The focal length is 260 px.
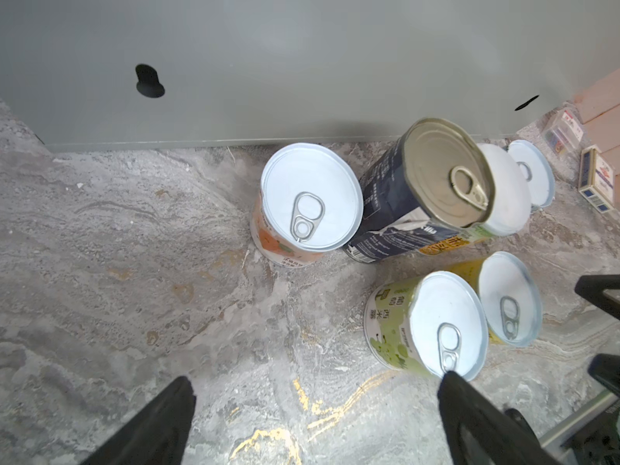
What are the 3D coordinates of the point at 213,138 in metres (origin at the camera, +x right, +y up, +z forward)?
(-0.080, 0.072, 0.220)

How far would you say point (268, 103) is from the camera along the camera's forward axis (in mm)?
198

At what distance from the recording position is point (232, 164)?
23.4 centimetres

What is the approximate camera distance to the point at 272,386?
0.20m

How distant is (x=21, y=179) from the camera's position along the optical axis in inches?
7.11

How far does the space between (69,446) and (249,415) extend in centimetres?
10.3

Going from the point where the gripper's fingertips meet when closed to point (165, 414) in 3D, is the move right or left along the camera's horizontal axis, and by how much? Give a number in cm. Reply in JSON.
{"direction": "left", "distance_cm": 4.3}

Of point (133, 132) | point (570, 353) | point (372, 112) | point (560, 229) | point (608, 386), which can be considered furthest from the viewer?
point (560, 229)

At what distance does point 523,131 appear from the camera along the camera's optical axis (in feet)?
1.35

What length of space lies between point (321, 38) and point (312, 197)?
0.291 feet

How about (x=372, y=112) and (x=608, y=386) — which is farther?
(x=372, y=112)

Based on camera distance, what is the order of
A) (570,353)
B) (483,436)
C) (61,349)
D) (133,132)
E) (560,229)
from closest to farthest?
(483,436), (61,349), (133,132), (570,353), (560,229)

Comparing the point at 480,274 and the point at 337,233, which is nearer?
the point at 337,233

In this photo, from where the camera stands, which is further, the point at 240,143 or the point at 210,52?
the point at 240,143

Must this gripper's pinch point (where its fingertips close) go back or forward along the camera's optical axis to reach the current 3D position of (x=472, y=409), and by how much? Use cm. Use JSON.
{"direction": "back", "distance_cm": 2.0}

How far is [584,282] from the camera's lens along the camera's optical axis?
197 millimetres

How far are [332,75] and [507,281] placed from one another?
21.6 cm

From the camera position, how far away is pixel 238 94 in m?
0.18

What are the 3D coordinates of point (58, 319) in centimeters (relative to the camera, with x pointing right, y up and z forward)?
(-15.9, -5.2, 16.7)

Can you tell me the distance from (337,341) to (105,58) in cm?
22.9

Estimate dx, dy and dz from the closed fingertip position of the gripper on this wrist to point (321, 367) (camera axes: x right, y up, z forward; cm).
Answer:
(0.9, -5.0, 11.8)

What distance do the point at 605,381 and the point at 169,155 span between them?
32.1 centimetres

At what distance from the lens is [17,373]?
154 millimetres

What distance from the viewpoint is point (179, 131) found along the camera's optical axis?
20.2cm

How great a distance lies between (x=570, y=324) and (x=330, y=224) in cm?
37.5

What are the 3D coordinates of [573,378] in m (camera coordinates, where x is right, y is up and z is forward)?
(0.319, -0.165, 0.304)

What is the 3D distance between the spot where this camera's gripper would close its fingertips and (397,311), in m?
0.12
